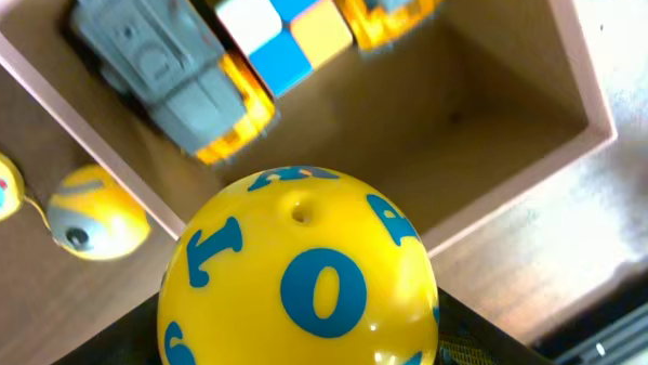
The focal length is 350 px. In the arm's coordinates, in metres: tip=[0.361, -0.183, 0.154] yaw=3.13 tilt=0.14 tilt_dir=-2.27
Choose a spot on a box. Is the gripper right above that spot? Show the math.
Box: at (451, 116)
Where the gripper would land: (281, 150)
Gap right in the image ≈ 0.121 m
Gap up in the image ≈ 0.023 m
Image right, in the arm's axes = (cos(yaw), sin(yaw)) = (cos(3.13), sin(3.13)) = (-1.000, 0.012)
Image up, in the arm's axes = (-sin(yaw), cos(yaw)) = (-0.012, -1.000)
Move = gap right × image right + gap up × image up = 0.121 × (-1.000, 0.012) + 0.023 × (-0.012, -1.000) = (-0.121, -0.022) m
Target = tip + move = (0.361, -0.183) + (-0.121, -0.022) = (0.240, -0.205) m
Distance to move = √((-0.121)² + (-0.022)²) = 0.123 m
Lined up (within 0.02 m)? 0.123 ≥ 0.02, so no
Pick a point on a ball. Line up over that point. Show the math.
Ball: at (298, 292)
Where the gripper would land: (281, 150)
Gap right in the image ≈ -0.002 m
Gap up in the image ≈ 0.024 m (measured in the arm's xy plane; from this camera angle, the point appears below the landing spot)
Image right, in the arm's axes = (cos(yaw), sin(yaw)) = (cos(3.13), sin(3.13)) = (-1.000, 0.012)
Image up, in the arm's axes = (-sin(yaw), cos(yaw)) = (-0.012, -1.000)
Move = gap right × image right + gap up × image up = -0.002 × (-1.000, 0.012) + 0.024 × (-0.012, -1.000) = (0.002, -0.024) m
Target = tip + move = (0.361, -0.183) + (0.002, -0.024) = (0.363, -0.207) m
Distance to move = √(0.002² + (-0.024)²) = 0.024 m
Lined up before moving (within 0.02 m)? 0.024 ≥ 0.02, so no
